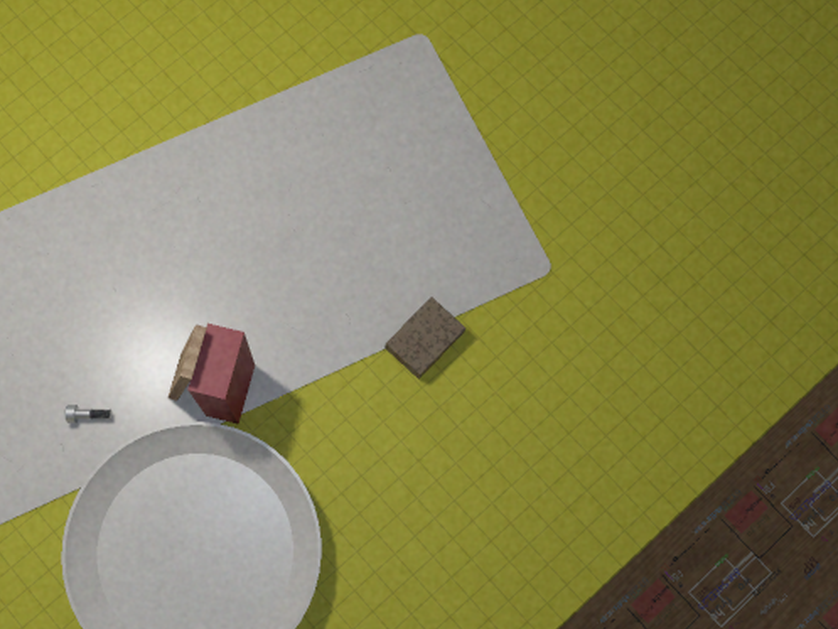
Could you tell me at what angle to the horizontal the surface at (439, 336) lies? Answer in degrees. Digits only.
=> 1
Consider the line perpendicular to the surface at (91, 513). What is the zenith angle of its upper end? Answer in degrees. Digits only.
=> 44
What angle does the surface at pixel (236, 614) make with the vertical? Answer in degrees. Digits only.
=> 90
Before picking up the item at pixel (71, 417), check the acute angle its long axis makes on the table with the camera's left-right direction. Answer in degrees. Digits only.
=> 1
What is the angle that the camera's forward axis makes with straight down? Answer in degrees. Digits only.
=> 17
